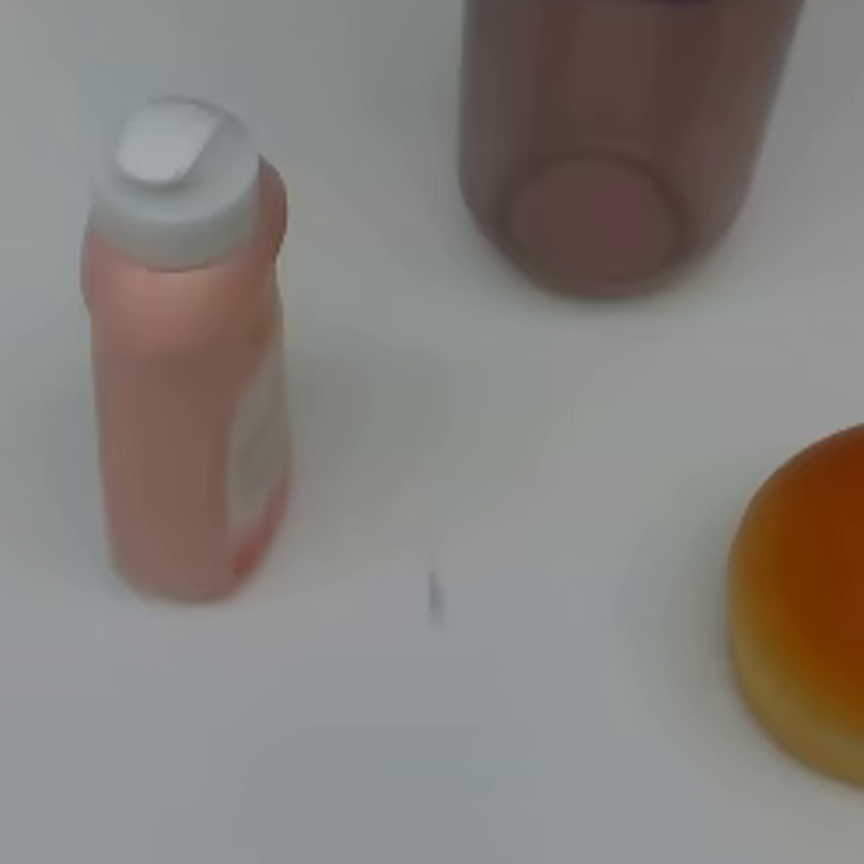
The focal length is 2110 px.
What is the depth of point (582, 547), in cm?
42.8
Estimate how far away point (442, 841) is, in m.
0.39
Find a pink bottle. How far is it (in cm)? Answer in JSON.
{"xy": [187, 215], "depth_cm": 33.1}
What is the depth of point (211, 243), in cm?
33.7
